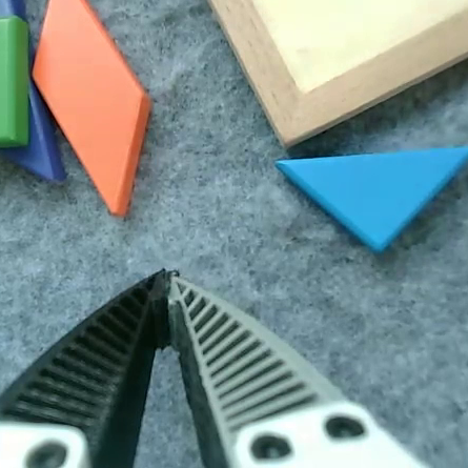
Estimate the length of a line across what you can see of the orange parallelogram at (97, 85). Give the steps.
Physical size: about 2.5 cm
Edge pixels: (50, 114), (128, 67)
Size in the image = sqrt((128 - 50)^2 + (114 - 67)^2) = 91 px
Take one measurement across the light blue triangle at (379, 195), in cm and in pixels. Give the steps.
Physical size: about 2.3 cm
Edge pixels: (376, 153), (383, 250)
Size in the image = sqrt((383 - 376)^2 + (250 - 153)^2) = 97 px
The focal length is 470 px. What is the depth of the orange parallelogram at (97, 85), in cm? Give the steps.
Depth = focal length * physical size / size in the image = 470 * 2.5 / 91 = 12.9 cm
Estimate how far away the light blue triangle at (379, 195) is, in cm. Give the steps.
Depth = focal length * physical size / size in the image = 470 * 2.3 / 97 = 11.1 cm
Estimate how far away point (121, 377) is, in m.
0.089
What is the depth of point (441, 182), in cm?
11.0
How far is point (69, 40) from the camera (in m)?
0.131
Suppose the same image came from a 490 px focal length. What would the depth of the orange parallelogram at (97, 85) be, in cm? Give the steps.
Depth = focal length * physical size / size in the image = 490 * 2.5 / 91 = 13.5 cm
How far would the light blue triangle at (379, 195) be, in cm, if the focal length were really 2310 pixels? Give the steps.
Depth = focal length * physical size / size in the image = 2310 * 2.3 / 97 = 54.8 cm
